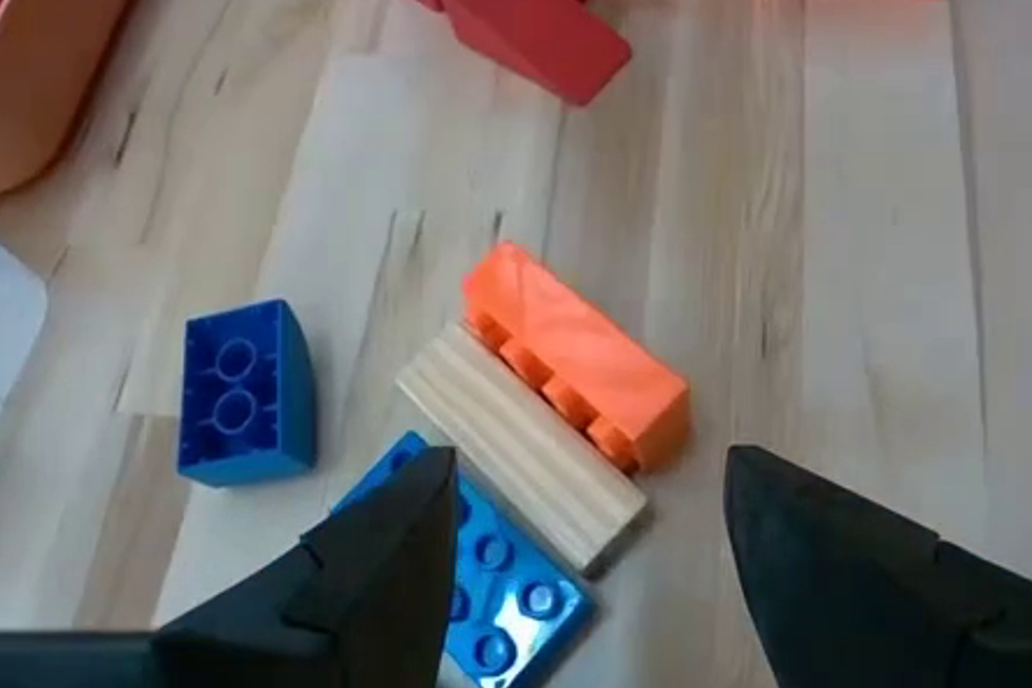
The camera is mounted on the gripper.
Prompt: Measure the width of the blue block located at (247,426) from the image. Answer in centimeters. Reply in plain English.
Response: The breadth of the blue block located at (247,426) is about 3.6 centimeters.

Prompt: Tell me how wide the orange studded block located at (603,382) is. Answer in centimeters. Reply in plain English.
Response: To grasp the orange studded block located at (603,382), the gripper must open about 2.4 centimeters.

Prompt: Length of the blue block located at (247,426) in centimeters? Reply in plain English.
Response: The overall length of the blue block located at (247,426) works out to 5.1 centimeters.

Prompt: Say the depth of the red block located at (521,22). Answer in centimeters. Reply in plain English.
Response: The camera sees the red block located at (521,22) at a depth of 25.8 centimeters.

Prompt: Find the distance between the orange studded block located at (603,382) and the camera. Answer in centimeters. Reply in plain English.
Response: Relative to the camera, the orange studded block located at (603,382) sits at a depth of 18.3 centimeters.

